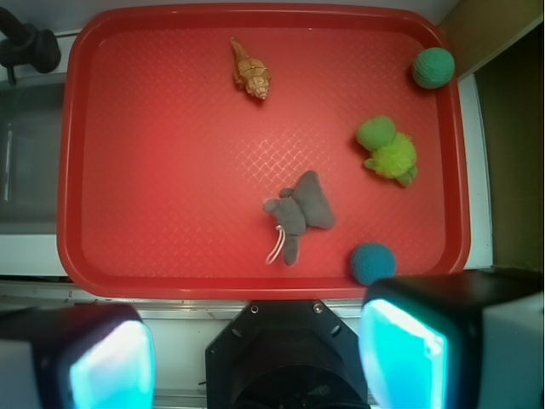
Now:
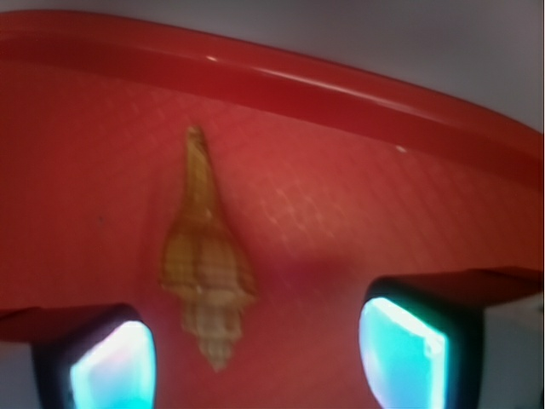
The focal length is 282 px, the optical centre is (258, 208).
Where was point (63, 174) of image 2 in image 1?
[180, 64]
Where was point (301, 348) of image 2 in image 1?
[297, 106]
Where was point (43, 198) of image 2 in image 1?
[174, 76]
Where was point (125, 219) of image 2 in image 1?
[212, 74]
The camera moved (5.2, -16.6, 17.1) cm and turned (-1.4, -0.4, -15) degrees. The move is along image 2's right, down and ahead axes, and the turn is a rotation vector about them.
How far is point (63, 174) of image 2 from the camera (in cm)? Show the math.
Same point in image 1: (180, 64)
Lens distortion: too large to triangulate
Depth by eye ≈ 12.6 cm
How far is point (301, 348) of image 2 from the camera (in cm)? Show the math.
Same point in image 1: (297, 106)
Lens distortion: small
Without the rotation = (297, 106) rotated by (1.4, 0.4, 15) degrees = (326, 112)
Parallax in y = 112 − 348 = -236 px
Pixels from centre = 112 − 208 = -96 px
Depth = (focal length × move down − pixels from centre × move ahead) / parallax = (282 × (-16.6) − (-96) × 17.1) / (-236) = (-4681.2 − (-1641.6)) / (-236) = -3039.6 / (-236) = 12.9 cm
